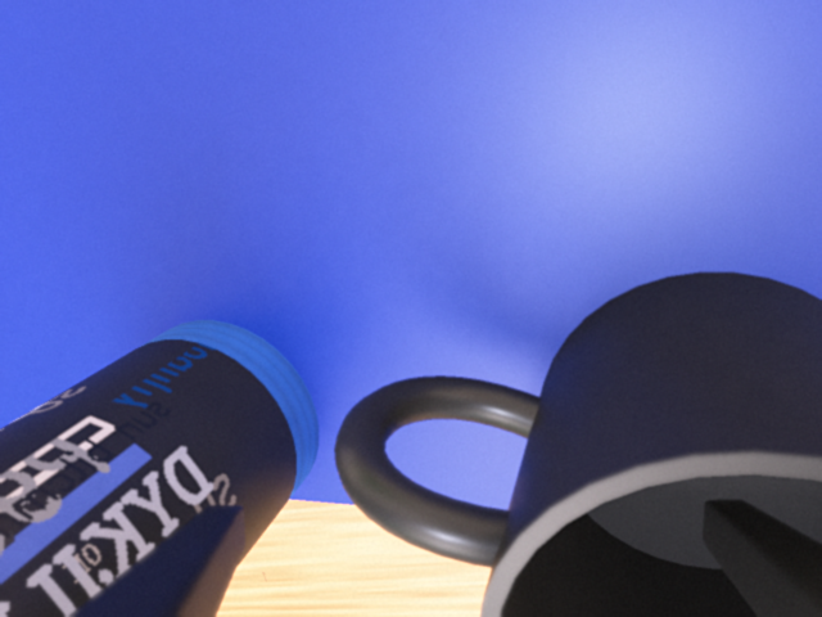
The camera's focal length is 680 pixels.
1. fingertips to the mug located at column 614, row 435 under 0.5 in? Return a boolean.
False
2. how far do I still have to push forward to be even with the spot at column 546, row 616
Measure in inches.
0.7 in.
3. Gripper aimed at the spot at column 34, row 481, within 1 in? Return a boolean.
False
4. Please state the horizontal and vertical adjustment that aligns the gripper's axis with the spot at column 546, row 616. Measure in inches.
Right 0.7 in, then down 1.2 in.
